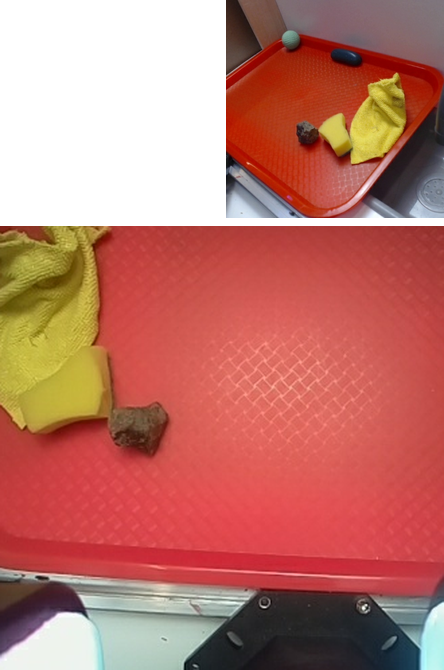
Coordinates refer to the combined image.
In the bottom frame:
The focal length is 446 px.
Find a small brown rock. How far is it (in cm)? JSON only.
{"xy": [140, 426], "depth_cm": 26.0}
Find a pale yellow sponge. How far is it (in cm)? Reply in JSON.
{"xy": [70, 396], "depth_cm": 26.5}
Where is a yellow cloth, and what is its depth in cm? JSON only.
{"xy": [38, 304], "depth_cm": 27.8}
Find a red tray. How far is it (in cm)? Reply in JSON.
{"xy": [278, 546], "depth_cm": 27.0}
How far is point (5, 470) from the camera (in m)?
0.277
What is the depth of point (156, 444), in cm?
27.6
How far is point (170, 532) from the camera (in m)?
0.272
